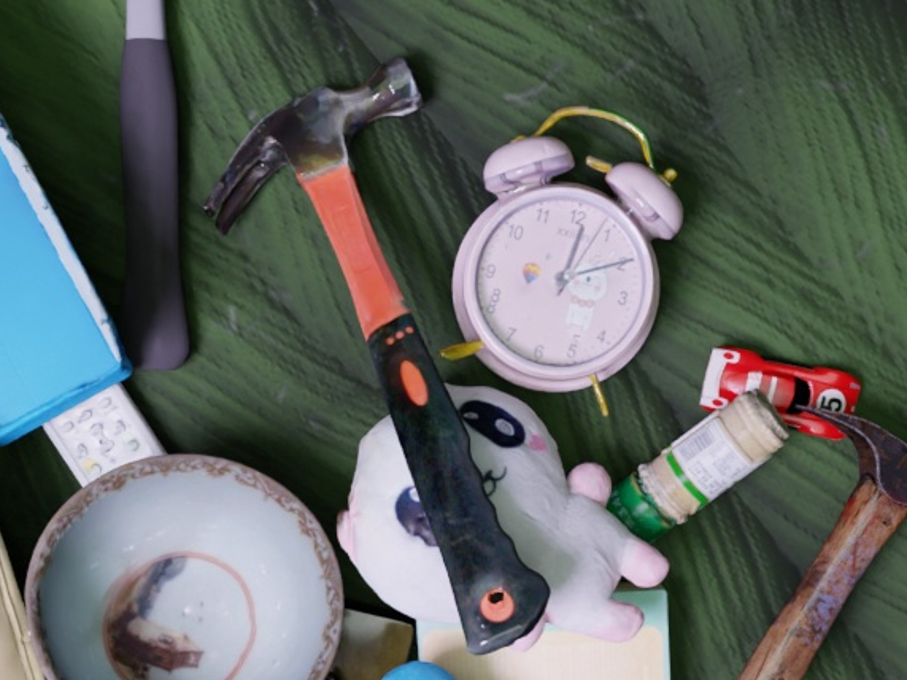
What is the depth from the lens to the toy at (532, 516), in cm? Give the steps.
Opposite edges: (342, 549), (659, 551)
True size parallel to the image plane ≈ 17.1 cm
Apparent size = sqrt((659 - 342)^2 + (551 - 549)^2) = 317 px
Focal length ≈ 1460 px
Distance from the camera = focal length * true size / apparent size = 1460 * 17.1 / 317 = 78.8 cm
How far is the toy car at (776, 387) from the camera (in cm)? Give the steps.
Opposite edges: (704, 373), (854, 408)
True size parallel to the image plane ≈ 8.7 cm
Apparent size = sqrt((854 - 704)^2 + (408 - 373)^2) = 154 px
Distance from the camera = focal length * true size / apparent size = 1460 * 8.7 / 154 = 82.5 cm
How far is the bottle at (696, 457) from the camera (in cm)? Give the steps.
Opposite edges: (622, 524), (776, 409)
True size parallel to the image plane ≈ 10.7 cm
Apparent size = sqrt((776 - 622)^2 + (524 - 409)^2) = 192 px
Distance from the camera = focal length * true size / apparent size = 1460 * 10.7 / 192 = 81.4 cm
